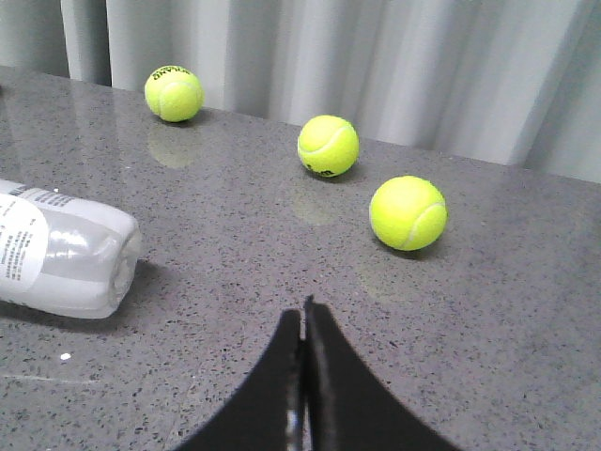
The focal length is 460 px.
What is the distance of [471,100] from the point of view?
0.619 metres

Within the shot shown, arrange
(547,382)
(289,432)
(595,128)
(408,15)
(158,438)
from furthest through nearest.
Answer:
(595,128) → (408,15) → (547,382) → (158,438) → (289,432)

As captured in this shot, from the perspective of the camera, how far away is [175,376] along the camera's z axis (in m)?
0.283

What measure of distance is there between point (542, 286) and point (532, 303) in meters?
0.033

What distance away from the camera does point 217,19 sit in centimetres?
57.9

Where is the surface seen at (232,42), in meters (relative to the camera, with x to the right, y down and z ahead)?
(-0.082, -0.218, 0.589)

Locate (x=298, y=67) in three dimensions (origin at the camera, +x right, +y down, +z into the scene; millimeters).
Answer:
(1, -194, 610)

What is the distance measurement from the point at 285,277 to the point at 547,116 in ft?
1.517

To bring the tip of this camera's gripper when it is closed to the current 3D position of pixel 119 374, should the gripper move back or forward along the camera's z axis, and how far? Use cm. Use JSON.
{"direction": "forward", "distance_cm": 16.2}

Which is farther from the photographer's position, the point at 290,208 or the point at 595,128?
the point at 595,128

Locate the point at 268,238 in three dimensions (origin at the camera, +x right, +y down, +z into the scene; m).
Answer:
(-0.026, 0.021, 0.412)

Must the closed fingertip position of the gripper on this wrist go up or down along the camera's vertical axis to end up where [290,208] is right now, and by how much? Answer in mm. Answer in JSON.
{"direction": "up", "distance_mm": 38}

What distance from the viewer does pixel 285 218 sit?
44.1 cm

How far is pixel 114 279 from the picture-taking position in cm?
30.0

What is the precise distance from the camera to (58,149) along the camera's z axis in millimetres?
487

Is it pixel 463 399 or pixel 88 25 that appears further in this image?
pixel 88 25

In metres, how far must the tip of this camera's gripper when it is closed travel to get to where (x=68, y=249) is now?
0.209

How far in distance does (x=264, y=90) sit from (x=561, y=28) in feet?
1.215

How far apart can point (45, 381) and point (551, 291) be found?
0.392 metres

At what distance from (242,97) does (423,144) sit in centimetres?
26.1

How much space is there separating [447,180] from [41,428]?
47.1cm

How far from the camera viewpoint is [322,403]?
0.075m

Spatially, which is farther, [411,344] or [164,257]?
[164,257]

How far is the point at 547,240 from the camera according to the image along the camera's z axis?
477mm

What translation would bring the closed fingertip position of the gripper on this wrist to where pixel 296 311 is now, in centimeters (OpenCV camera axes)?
(-0.3, -0.9, -0.8)

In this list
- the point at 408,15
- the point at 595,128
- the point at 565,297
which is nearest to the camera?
the point at 565,297

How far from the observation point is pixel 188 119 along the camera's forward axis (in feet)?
1.959
